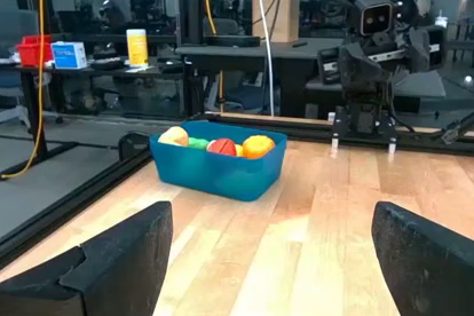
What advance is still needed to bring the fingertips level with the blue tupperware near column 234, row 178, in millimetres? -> Roughly 368mm
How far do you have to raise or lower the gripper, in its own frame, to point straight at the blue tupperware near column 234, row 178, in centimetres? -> Down 14.7cm
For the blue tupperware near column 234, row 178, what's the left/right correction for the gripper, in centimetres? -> Left 2.2cm
